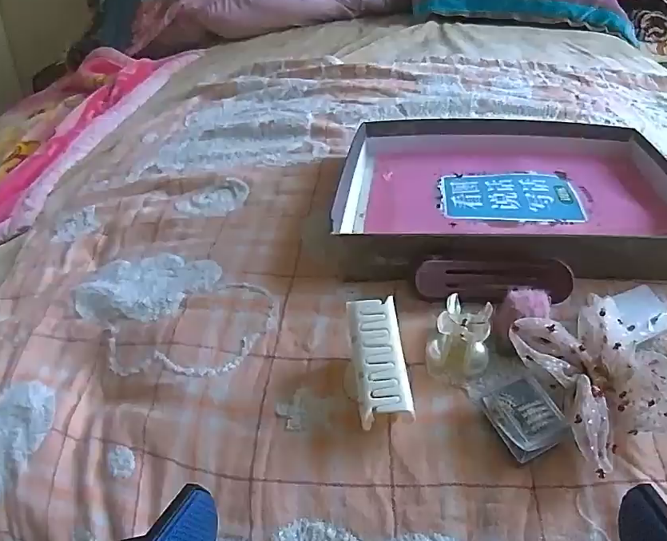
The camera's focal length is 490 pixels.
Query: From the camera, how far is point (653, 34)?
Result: 131.8 centimetres
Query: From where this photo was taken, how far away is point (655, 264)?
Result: 30.5 centimetres
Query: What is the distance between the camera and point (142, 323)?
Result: 35.1 centimetres
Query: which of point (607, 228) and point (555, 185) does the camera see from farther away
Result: Point (555, 185)
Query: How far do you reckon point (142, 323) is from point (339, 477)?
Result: 19.6 centimetres
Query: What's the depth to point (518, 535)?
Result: 20.5 centimetres
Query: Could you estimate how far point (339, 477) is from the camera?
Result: 24.2 centimetres
